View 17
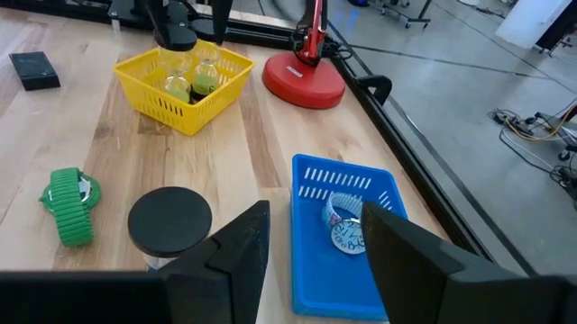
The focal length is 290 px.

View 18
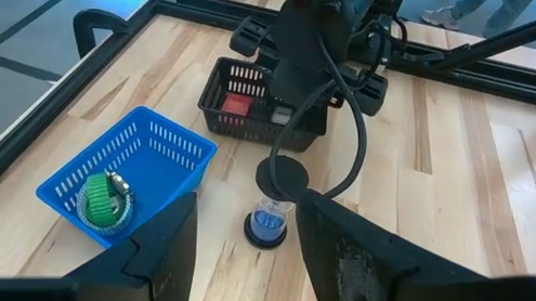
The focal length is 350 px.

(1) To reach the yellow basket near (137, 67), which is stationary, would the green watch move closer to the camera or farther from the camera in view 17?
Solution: farther
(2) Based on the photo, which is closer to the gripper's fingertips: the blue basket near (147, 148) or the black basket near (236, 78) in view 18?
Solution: the blue basket
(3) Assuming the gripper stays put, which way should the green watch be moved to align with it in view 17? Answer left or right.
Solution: right
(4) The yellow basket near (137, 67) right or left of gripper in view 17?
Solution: left
